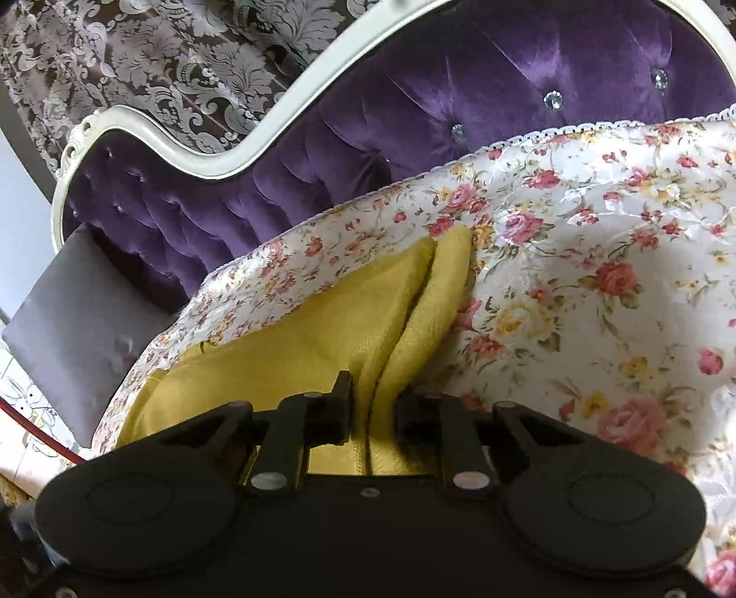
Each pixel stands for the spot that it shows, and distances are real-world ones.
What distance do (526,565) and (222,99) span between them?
616 mm

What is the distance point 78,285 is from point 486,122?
0.765 meters

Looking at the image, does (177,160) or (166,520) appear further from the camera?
(177,160)

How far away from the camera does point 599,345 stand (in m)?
0.114

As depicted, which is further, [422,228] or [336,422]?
[422,228]

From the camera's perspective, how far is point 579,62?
17.6 centimetres

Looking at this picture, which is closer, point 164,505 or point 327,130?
point 164,505

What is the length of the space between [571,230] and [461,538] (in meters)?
0.168

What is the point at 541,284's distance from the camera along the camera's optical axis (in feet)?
0.481

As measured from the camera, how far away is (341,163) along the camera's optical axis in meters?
0.352

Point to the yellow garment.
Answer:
(322, 318)

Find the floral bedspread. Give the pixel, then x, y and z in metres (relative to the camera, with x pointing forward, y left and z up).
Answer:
[598,258], at (0.140, -0.110, 0.021)

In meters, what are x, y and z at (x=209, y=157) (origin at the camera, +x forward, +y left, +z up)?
(0.519, 0.288, 0.255)

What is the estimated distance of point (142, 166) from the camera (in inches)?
21.30

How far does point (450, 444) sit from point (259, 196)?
478 mm

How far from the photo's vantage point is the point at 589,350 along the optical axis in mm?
115

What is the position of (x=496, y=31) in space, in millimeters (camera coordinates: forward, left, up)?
(195, -97, 212)

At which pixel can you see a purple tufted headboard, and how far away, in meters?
(460, 83), 0.238 meters

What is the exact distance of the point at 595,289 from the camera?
0.130 metres

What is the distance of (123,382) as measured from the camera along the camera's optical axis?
0.532 metres
